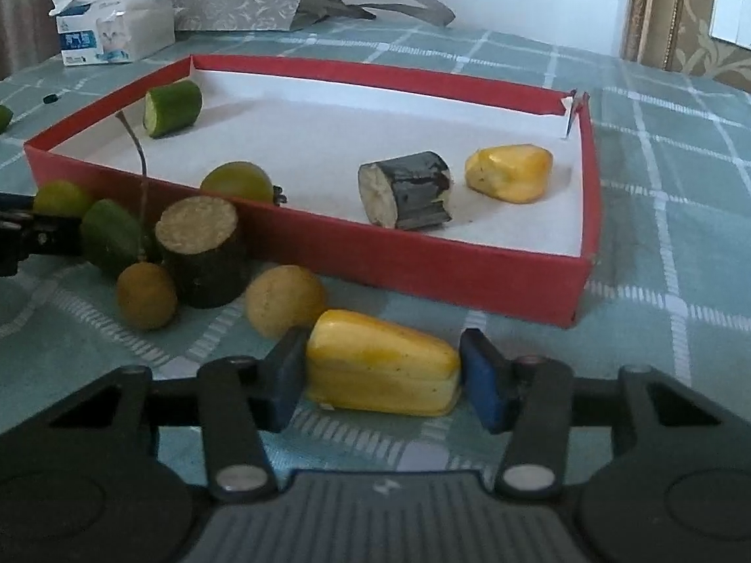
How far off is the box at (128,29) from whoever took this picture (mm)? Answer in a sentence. The distance from the camera to the box at (128,29) is 476 millimetres.
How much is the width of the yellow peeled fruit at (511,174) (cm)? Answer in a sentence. Side to side, the width of the yellow peeled fruit at (511,174) is about 3.0 centimetres.
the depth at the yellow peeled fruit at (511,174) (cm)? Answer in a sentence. The yellow peeled fruit at (511,174) sits 24.7 centimetres from the camera.
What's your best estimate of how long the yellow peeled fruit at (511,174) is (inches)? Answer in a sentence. Judging from the image, the yellow peeled fruit at (511,174) is about 1.8 inches long.
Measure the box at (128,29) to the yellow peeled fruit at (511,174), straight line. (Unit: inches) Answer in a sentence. The box at (128,29) and the yellow peeled fruit at (511,174) sit about 18.4 inches from each other.
